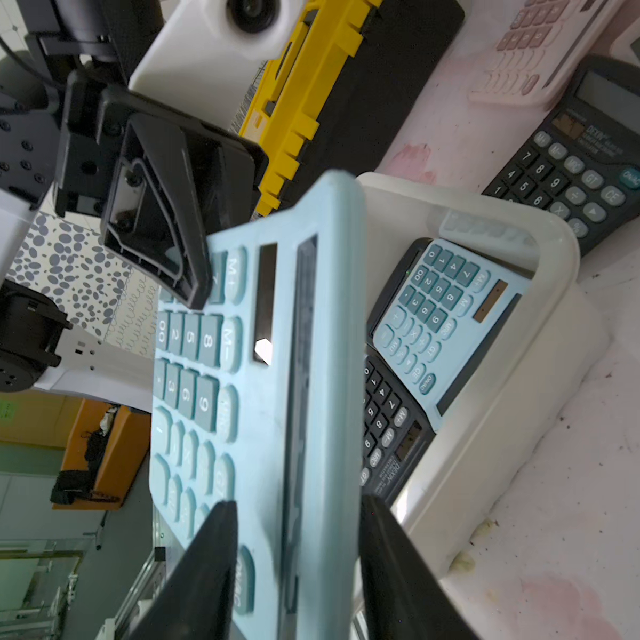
Centering the claw on the black calculator at (610,152) means moving it two hundred thirty-six millimetres right and sixty-eight millimetres up.
In the wrist camera frame, the gripper points at the light blue calculator at (258,381) by going up.
Projected onto the approach axis, the distance from the fingertips to the black calculator at (610,152) comes to two hundred thirty-one millimetres.
For alignment with the light blue calculator at (258,381), the direction of travel is left.
The light blue calculator at (258,381) has a depth from the camera of one hundred nine millimetres.
